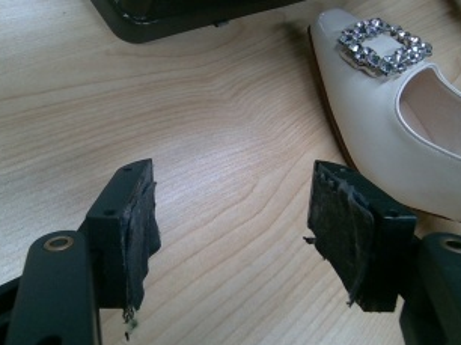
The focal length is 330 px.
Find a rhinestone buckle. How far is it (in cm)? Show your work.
Pixel: (387, 65)
Endpoints: (345, 29), (412, 66)
Size in the image = √((412 - 345)² + (66 - 29)²) = 77 px
Physical size ≈ 4.3 cm
Depth = focal length × physical size / size in the image = 330 × 4.3 / 77 = 18.4 cm
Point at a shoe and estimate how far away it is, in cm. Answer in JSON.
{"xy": [427, 142], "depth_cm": 16.4}
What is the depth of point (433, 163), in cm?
16.4
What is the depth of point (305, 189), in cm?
17.9
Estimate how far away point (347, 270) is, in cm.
8.3
